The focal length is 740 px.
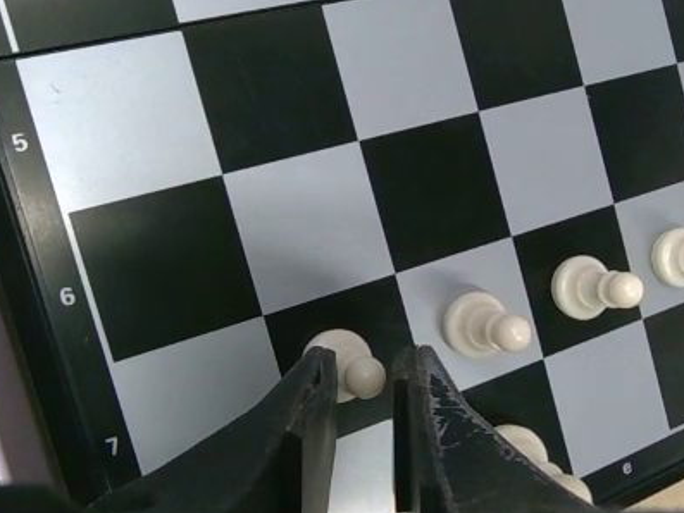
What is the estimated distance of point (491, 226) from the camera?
177 mm

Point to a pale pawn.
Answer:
(348, 357)

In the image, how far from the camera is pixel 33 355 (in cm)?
15.1

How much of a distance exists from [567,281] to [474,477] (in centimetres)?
10.6

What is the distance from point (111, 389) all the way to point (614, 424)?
0.122m

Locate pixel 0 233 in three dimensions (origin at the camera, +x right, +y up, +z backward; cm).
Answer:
(-6.6, 0.5, -15.0)

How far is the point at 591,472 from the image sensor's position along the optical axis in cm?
18.4

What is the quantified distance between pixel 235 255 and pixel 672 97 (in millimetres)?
124

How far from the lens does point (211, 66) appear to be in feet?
0.524

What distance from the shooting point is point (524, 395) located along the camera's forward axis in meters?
0.179

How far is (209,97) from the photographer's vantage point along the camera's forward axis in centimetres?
16.0

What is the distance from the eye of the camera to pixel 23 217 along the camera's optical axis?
0.150 metres

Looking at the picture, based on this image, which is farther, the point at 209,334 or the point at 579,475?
the point at 579,475

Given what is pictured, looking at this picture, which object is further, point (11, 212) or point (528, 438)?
point (528, 438)

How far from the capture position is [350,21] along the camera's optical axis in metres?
0.168

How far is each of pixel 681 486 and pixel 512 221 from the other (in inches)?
4.00

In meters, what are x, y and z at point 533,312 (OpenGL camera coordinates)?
(0.047, -0.014, -0.180)
